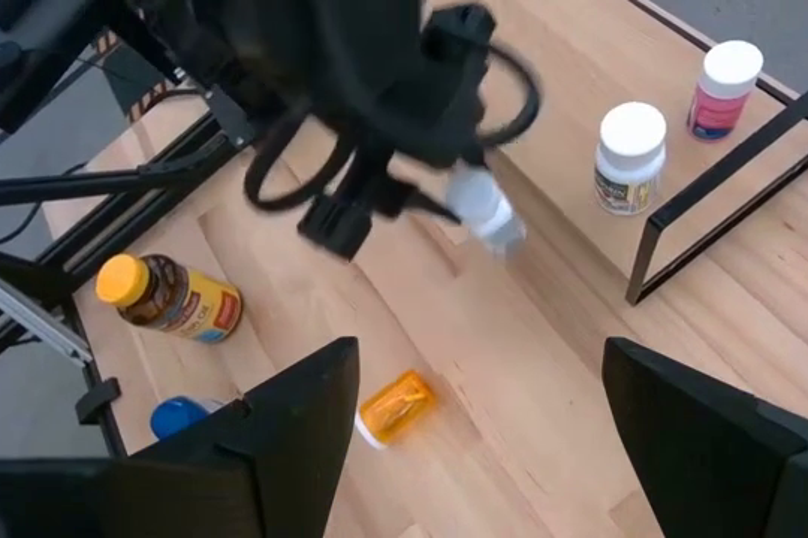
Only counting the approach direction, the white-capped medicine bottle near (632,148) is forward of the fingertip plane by 24.6 centimetres.
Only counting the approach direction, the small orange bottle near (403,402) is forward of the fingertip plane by 26.7 centimetres.
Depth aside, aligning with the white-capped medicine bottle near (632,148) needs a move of 12.1 centimetres right and 1.8 centimetres up.
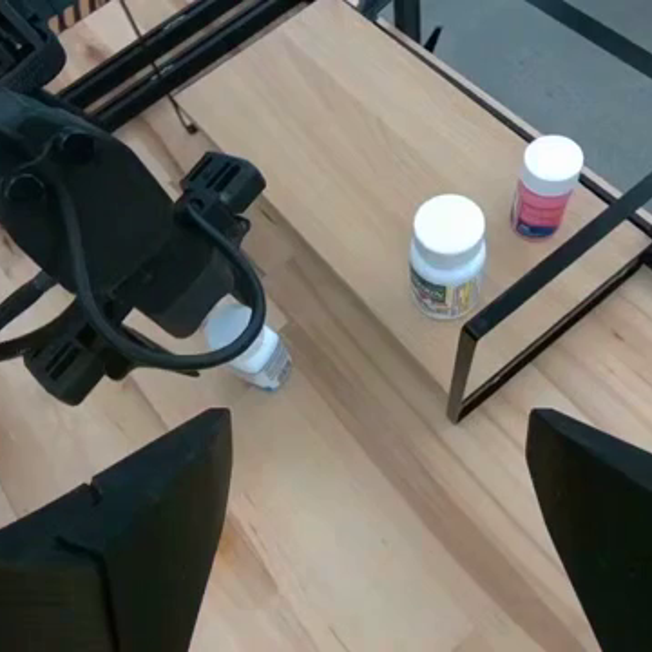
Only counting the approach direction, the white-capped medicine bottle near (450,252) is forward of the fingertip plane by 25.7 centimetres.
